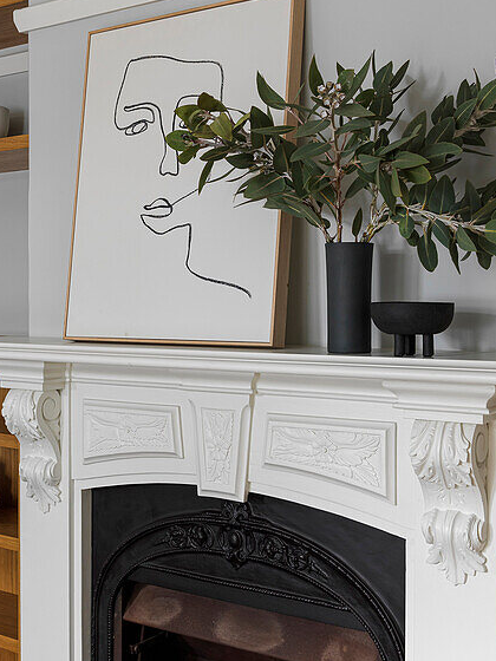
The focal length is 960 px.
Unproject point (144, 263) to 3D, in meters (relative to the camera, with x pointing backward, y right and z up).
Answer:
(-2.14, -0.23, 0.15)

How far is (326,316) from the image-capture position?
1.97 metres

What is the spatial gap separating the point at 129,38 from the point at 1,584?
68.8 inches

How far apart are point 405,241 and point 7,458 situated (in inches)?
64.6

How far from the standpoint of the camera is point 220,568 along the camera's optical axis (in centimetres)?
212

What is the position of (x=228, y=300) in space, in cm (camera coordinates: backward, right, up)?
(-200, -4, 6)

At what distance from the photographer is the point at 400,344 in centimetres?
176

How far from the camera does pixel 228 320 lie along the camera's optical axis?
200 centimetres

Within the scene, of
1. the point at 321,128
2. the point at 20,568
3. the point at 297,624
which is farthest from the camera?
the point at 20,568

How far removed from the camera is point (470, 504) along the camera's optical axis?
1.74m

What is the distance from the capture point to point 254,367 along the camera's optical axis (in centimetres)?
183

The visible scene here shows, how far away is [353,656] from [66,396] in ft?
2.84

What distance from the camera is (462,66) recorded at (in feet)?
6.03

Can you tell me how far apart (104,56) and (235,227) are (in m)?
0.59

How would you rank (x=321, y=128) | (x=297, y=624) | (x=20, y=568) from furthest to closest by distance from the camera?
(x=20, y=568)
(x=297, y=624)
(x=321, y=128)

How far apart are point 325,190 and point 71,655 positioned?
51.0 inches

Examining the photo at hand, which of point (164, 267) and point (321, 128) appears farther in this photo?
point (164, 267)

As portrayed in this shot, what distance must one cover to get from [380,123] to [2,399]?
1.75 metres

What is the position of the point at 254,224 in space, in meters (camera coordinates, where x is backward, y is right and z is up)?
(-2.00, 0.01, 0.22)

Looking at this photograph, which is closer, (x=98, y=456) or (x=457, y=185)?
(x=457, y=185)

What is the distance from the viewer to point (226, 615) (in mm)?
2158

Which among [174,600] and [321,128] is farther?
[174,600]

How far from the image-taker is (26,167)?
288cm
